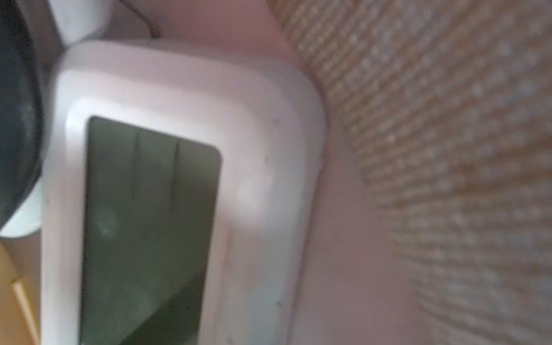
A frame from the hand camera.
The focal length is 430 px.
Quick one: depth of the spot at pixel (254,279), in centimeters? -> around 8.3 cm
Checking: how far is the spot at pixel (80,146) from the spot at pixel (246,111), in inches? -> around 1.4 in
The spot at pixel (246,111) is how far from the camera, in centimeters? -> around 7.7 cm
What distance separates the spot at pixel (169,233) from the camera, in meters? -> around 0.085 m
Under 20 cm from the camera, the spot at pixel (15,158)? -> yes
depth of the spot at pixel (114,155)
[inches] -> around 3.3 in
